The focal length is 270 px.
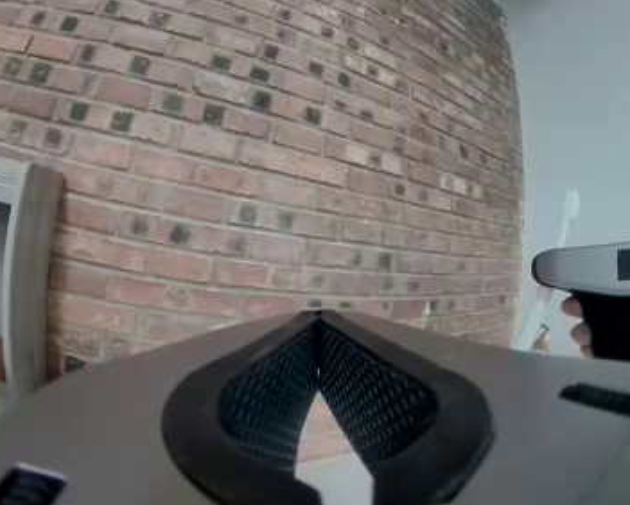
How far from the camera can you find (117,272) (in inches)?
17.02

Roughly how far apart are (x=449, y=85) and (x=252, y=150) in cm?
68.5

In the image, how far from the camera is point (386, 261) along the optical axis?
0.656 m

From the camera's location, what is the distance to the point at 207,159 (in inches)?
18.41

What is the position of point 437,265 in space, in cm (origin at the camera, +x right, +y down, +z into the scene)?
(33.7, 4.4, 73.1)

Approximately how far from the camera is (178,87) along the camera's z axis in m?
0.422

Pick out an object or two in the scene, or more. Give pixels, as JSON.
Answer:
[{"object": "toothbrush", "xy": [569, 220]}]

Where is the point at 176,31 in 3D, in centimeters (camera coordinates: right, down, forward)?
(-28.9, -42.9, 39.5)

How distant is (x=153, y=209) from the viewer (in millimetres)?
443

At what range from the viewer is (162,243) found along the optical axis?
17.99 inches

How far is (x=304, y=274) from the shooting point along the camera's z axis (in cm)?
57.3

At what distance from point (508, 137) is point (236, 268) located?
3.536ft

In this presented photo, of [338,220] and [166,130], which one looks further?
[338,220]

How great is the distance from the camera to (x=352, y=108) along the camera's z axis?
0.574m

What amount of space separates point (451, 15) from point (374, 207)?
85.5 centimetres

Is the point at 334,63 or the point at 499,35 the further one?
the point at 499,35

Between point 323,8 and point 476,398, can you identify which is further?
point 323,8

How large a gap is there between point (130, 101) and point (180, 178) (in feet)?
0.586
